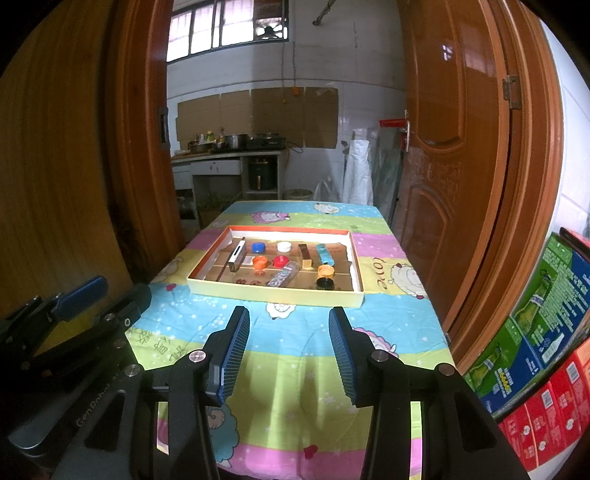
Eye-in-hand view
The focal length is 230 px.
**What's the depth to pixel x=207, y=144? A rough figure will do. Reply in plain English.**
It's about 181 cm away.

**Which lies at a shorter distance from the camera: pixel x=128, y=185 or pixel x=449, y=143? Reply in plain English.**
The closer one is pixel x=128, y=185.

**farther from camera: pixel x=186, y=182 or pixel x=326, y=390? Reply in plain English.**
Pixel x=186, y=182 is the farther one.

**How much distance separates the camera from pixel x=436, y=87? A rough figure will do. Reply in plain English.**
Its depth is about 59 cm.

**What is the depth value of pixel x=367, y=328? A rough figure will do. Reply in plain English.**
That's 31 cm.

**In the actual world, pixel x=326, y=390 is how far from pixel x=436, y=87? A rough figure will do. Reply in plain English.**
106 cm

